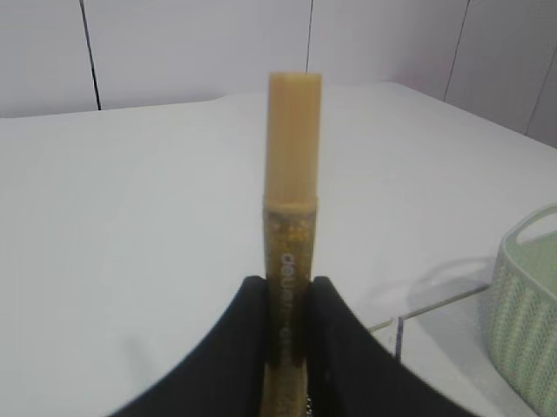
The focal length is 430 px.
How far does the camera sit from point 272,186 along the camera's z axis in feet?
0.334

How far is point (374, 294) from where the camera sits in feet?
1.202

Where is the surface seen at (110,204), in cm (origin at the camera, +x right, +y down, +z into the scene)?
(-18.3, 1.1, 46.9)

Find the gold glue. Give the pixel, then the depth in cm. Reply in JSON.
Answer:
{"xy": [291, 218], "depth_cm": 10.2}

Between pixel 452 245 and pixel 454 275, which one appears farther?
pixel 452 245

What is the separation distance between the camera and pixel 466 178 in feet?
1.865

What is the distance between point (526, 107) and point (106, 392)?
51.33 inches

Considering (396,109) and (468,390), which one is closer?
(468,390)

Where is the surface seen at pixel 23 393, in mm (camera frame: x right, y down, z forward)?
(-161, 126, 272)

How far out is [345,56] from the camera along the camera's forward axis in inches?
35.33

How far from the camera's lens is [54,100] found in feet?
2.307

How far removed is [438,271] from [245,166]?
27.7 centimetres

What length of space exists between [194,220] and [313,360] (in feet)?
1.195

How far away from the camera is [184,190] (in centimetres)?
50.3

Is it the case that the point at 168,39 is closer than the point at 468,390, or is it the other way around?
the point at 468,390

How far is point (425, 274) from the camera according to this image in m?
0.395

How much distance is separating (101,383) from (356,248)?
0.813ft

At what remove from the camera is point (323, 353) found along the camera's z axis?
3.44 inches
